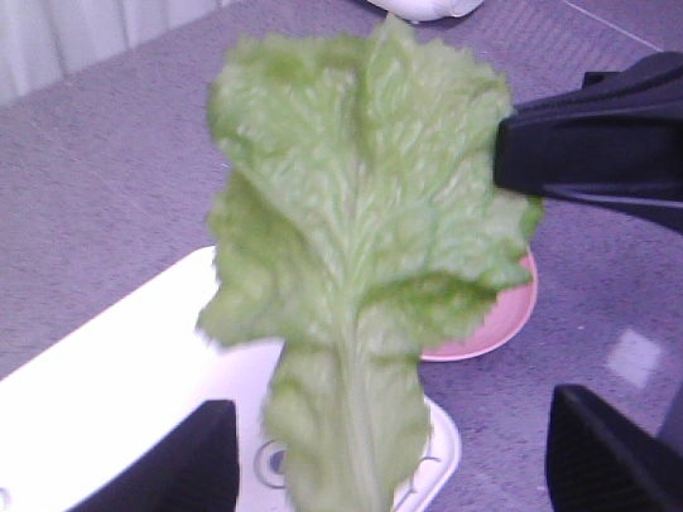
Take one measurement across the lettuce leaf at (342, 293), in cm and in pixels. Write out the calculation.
Real size ≈ 9.1 cm
Endpoints: (219, 288), (494, 301)
Size in the image = √((494 - 219)² + (301 - 288)²) = 275 px
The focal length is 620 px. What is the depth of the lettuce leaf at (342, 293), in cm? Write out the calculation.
Distance = focal length × real size / size in the image = 620 × 9.1 / 275 = 20.5 cm
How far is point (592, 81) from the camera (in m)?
0.23
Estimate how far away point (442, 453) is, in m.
0.46
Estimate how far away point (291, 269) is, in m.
0.20
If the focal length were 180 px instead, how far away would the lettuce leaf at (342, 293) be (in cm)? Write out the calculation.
Distance = focal length × real size / size in the image = 180 × 9.1 / 275 = 6.0 cm
